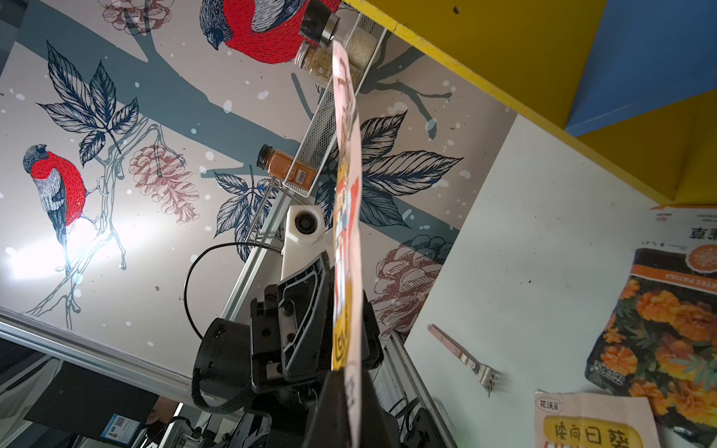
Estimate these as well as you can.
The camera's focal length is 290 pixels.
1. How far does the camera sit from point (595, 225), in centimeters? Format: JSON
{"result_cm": 35.4}
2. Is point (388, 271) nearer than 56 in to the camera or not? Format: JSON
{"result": true}
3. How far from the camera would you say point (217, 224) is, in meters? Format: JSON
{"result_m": 0.615}
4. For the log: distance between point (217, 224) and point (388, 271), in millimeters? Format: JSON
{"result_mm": 399}
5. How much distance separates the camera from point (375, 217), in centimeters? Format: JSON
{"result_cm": 66.1}
